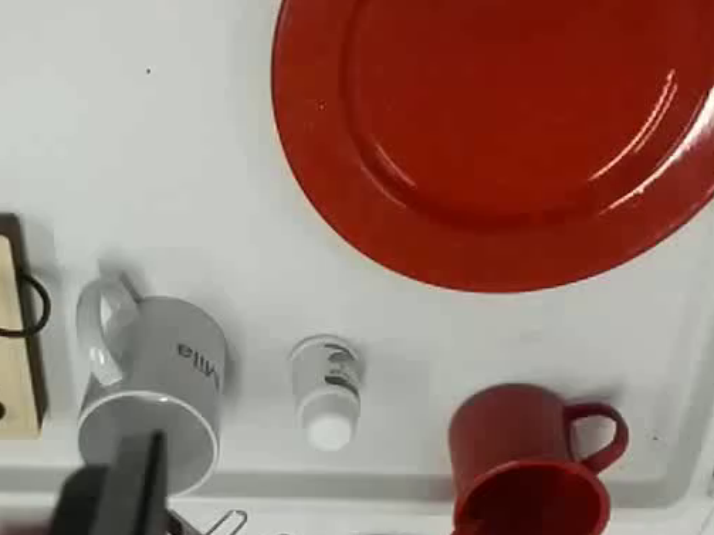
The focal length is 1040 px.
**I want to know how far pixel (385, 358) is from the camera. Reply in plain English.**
The picture puts pixel (385, 358) at a depth of 66.5 cm.

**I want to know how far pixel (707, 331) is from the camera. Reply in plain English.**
The picture puts pixel (707, 331) at a depth of 66.7 cm.

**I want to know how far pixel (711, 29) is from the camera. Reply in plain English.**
The picture puts pixel (711, 29) at a depth of 55.9 cm.

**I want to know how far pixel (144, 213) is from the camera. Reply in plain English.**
The picture puts pixel (144, 213) at a depth of 60.4 cm.

